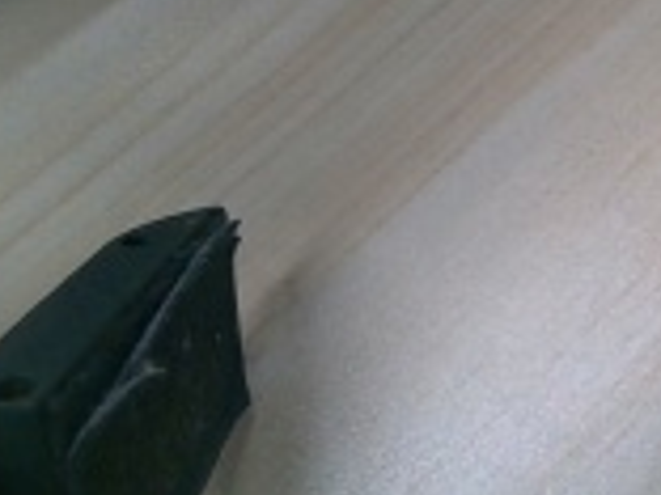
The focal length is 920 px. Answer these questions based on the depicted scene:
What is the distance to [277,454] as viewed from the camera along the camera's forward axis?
10.5 cm

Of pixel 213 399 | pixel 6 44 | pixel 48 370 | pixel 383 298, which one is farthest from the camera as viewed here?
pixel 6 44

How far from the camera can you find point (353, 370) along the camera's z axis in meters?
0.108

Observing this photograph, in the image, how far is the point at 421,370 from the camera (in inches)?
4.19

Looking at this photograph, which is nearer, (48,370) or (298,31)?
(48,370)

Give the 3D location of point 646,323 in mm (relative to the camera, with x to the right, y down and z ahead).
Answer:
(37, 9, 104)

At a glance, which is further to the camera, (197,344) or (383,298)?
(383,298)

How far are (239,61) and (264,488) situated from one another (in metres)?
0.058

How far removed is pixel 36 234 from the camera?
0.122 meters

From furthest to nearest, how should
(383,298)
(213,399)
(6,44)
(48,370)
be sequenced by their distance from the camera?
(6,44) → (383,298) → (213,399) → (48,370)

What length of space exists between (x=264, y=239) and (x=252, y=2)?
0.038 metres

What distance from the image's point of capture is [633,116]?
0.385ft

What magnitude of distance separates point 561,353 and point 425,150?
32mm

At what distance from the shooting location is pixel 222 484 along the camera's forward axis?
0.105 m

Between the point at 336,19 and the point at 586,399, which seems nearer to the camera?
the point at 586,399

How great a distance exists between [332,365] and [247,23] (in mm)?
53

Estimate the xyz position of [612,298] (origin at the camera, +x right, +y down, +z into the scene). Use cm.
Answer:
(3.4, 0.6, 10.7)

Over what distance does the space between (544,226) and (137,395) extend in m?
0.058

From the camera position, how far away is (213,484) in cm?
10.5

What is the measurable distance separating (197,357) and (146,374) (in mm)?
10

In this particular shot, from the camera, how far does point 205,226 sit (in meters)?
0.089

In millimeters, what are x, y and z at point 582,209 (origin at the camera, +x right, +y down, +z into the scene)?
(32, -5, 112)

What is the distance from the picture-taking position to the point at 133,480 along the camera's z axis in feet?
0.239
